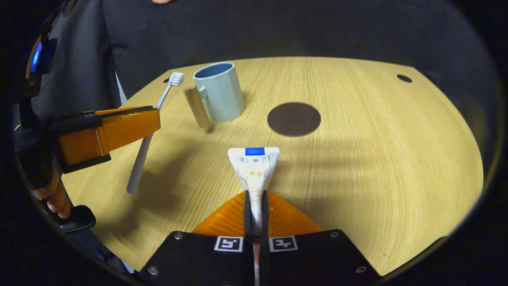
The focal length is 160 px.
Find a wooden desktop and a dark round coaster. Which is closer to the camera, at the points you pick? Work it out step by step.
Wooden desktop: pixel (385, 148), depth ≈ 19.2 cm
Dark round coaster: pixel (293, 119), depth ≈ 27.9 cm
Depths: 19.2 < 27.9
Closer to the camera: wooden desktop
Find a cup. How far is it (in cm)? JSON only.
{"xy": [219, 91], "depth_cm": 26.2}
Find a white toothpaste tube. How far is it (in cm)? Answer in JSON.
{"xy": [254, 166], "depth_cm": 14.9}
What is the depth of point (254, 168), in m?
0.148
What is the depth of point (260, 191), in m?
0.128
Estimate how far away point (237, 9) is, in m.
0.423
